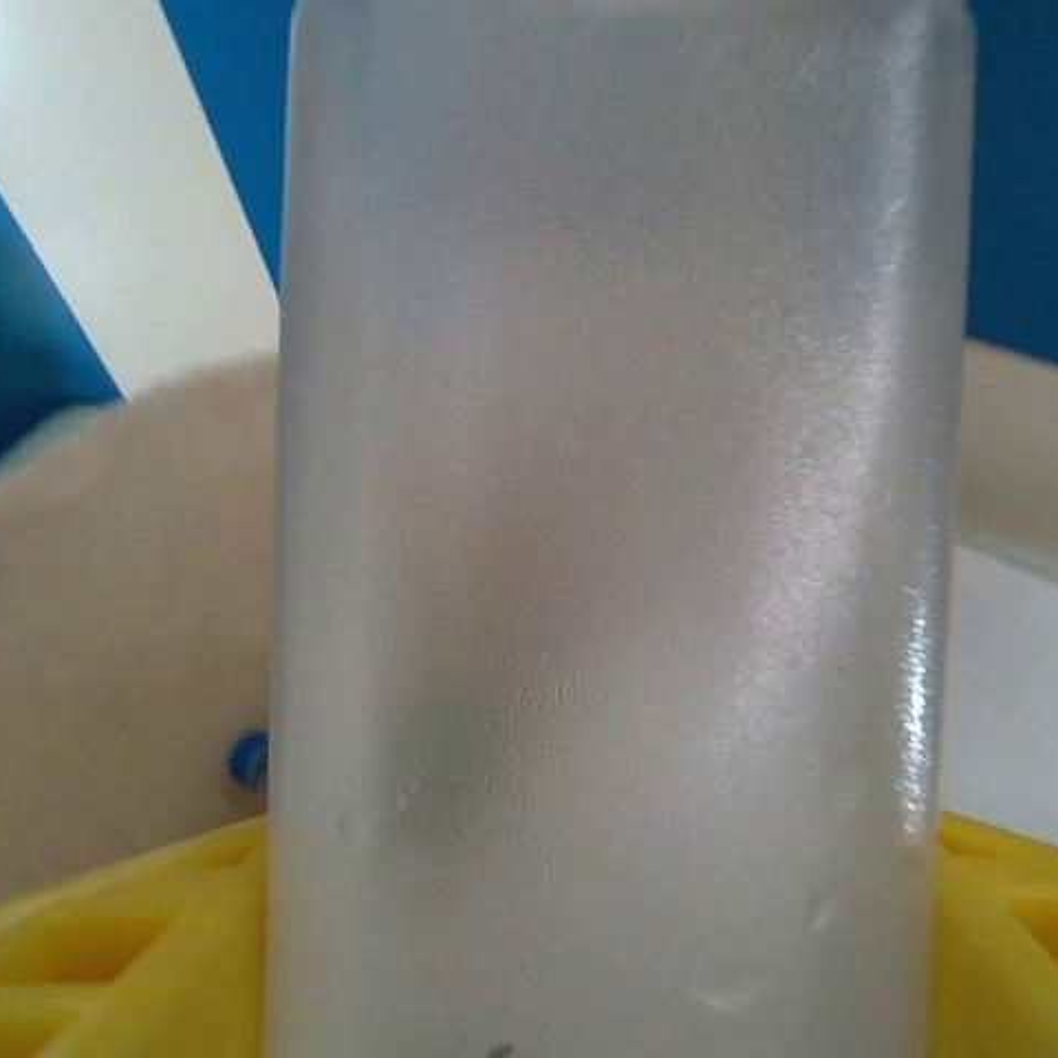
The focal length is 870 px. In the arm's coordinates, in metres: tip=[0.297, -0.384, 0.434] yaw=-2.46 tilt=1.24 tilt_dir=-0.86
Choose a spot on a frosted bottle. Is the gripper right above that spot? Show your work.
Frosted bottle: at (624, 254)
Where the gripper would land: (588, 850)
Offset right in the image ≈ 0.008 m
Offset up in the image ≈ 0.023 m
Image right, in the arm's axes = (cos(yaw), sin(yaw)) = (cos(-2.46), sin(-2.46)) = (-0.777, -0.630)
Image up, in the arm's axes = (-sin(yaw), cos(yaw)) = (0.630, -0.777)
Move = offset right * image right + offset up * image up = 0.008 * (-0.777, -0.630) + 0.023 * (0.630, -0.777) = (0.008, -0.023) m
New position = tip + move = (0.297, -0.384) + (0.008, -0.023) = (0.305, -0.407) m
Length of the move = sqrt(0.008^2 + (-0.023)^2) = 0.024 m
Lined up (within 0.02 m)? 0.024 >= 0.02, so no
